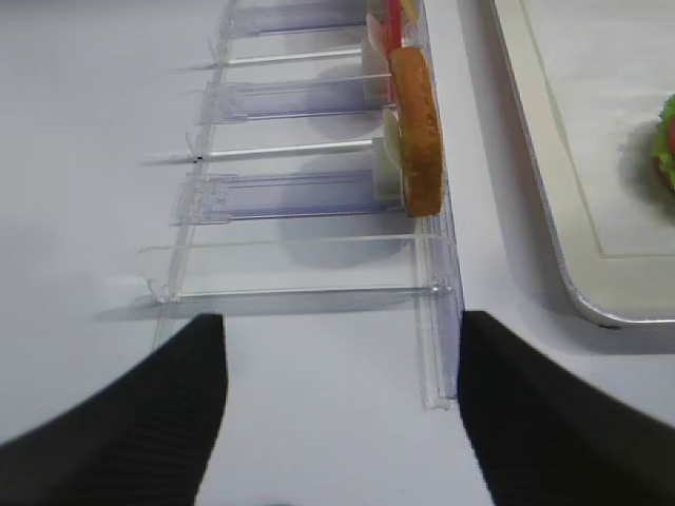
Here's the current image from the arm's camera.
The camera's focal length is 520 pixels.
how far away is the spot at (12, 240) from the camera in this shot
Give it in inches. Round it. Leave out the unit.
16
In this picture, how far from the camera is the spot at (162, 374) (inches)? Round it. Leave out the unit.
3
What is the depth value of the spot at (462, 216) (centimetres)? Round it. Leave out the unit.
37
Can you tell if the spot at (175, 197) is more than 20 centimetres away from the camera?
Yep
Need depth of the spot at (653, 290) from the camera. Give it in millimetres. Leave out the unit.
323
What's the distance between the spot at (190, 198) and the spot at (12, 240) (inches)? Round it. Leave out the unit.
6
